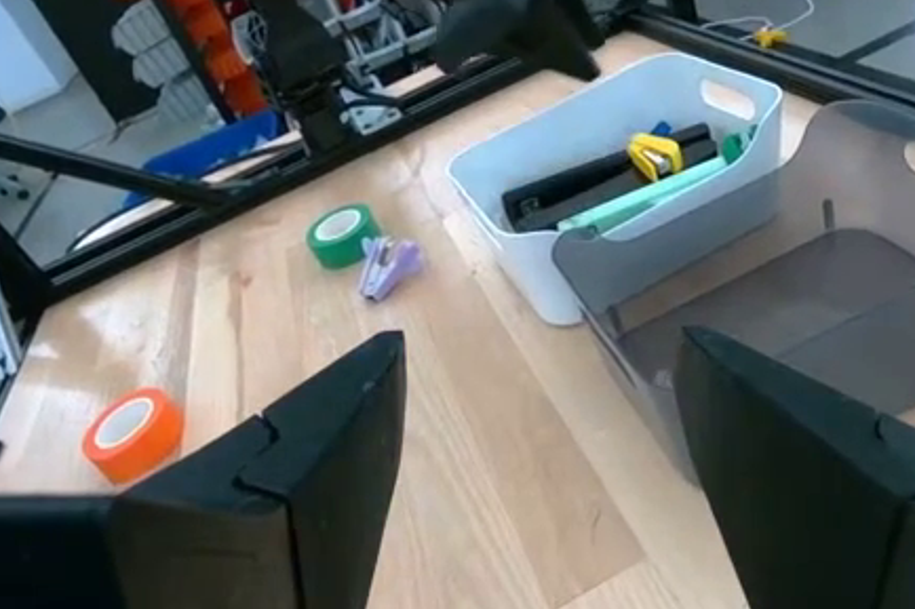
> Moving the white bin at pixel (x=585, y=129) toward the orange roll: up or down, as seen in the picture?
Down.
> Based on the image, should the gripper go right or left to steer clear of the white bin at pixel (x=585, y=129)?
Left.
> To reach the white bin at pixel (x=585, y=129), which way would the orange roll need to slide across the image, right or left?
Right.
> Can you tell me whether moving the gripper 10 cm forward would bring its fingertips beyond the orange roll?
No.
